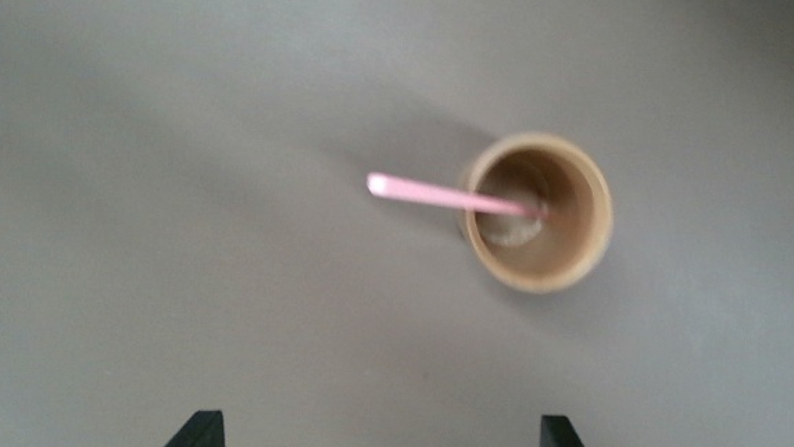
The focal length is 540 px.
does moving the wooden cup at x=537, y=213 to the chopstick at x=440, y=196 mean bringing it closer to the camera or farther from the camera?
closer

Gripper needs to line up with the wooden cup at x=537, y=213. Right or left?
right

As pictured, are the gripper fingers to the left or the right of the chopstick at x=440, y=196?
left

